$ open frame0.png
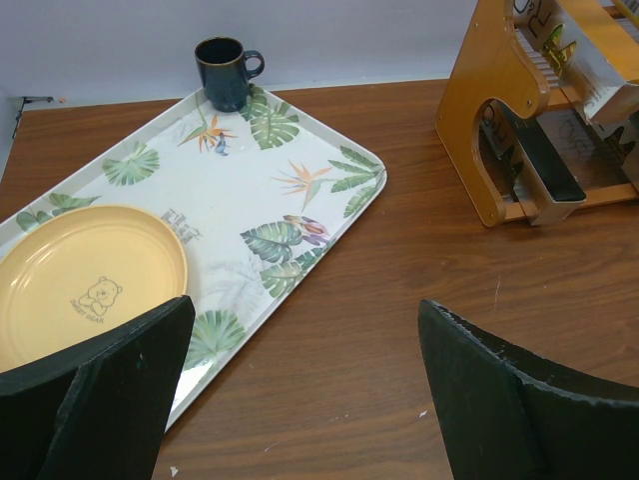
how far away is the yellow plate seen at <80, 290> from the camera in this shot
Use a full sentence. The photo places the yellow plate seen at <80, 290> at a depth of 40.4 cm.
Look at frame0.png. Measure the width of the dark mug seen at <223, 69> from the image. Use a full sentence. The width of the dark mug seen at <223, 69> is 7.6 cm.
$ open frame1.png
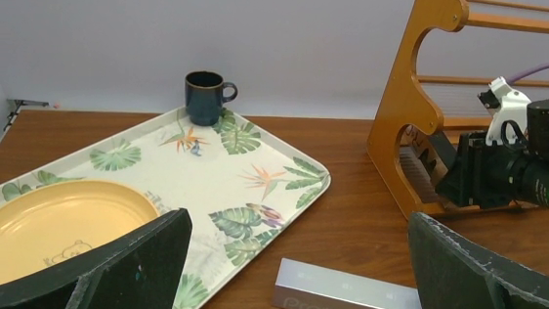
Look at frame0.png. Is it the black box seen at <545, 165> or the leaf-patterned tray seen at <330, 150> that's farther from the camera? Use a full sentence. Checking the black box seen at <545, 165> against the leaf-patterned tray seen at <330, 150>, the farther from the camera turns out to be the leaf-patterned tray.
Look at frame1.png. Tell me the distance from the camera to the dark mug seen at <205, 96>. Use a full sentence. The photo places the dark mug seen at <205, 96> at a depth of 63.1 cm.
